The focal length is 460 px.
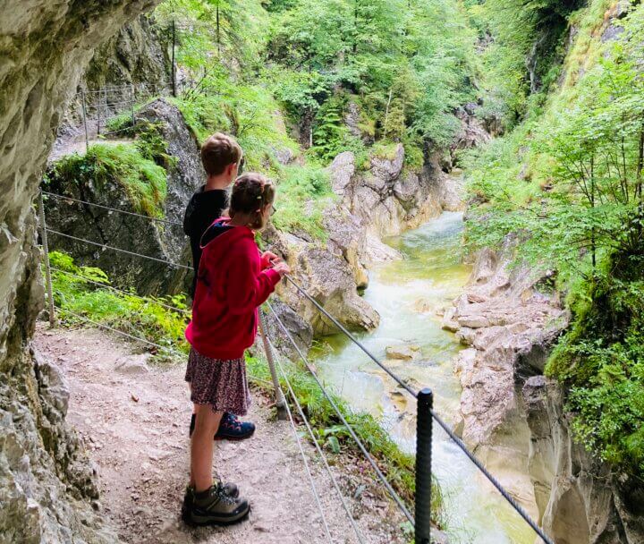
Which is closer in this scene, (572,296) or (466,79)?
(572,296)

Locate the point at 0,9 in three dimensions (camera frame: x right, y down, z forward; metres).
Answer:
(-0.88, -0.71, 1.26)

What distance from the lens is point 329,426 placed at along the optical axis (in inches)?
148

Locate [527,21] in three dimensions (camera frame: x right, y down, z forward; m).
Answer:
(7.87, -9.62, 17.77)

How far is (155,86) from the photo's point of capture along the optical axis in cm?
950

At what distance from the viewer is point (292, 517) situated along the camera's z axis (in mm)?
2822

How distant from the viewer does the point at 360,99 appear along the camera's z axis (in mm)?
22875

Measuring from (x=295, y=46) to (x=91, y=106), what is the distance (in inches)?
635

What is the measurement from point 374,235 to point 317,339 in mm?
9283

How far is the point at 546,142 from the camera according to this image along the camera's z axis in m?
7.07

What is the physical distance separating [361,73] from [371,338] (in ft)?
50.0

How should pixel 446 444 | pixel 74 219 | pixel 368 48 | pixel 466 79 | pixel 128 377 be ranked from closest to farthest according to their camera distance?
pixel 128 377 < pixel 74 219 < pixel 446 444 < pixel 368 48 < pixel 466 79

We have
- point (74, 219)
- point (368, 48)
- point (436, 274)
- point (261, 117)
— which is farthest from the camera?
point (368, 48)

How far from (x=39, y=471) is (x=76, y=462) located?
663mm

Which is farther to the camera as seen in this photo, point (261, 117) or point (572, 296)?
point (261, 117)

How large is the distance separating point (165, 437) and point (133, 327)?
1.93m

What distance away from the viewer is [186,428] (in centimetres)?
370

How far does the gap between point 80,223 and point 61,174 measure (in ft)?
2.03

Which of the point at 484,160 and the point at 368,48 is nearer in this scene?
the point at 484,160

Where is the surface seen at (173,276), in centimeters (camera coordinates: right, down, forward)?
(-217, 6, 680)

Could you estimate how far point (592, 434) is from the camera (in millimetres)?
4949

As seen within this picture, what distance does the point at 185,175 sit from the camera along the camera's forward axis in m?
7.29

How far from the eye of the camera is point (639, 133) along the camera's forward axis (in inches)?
238
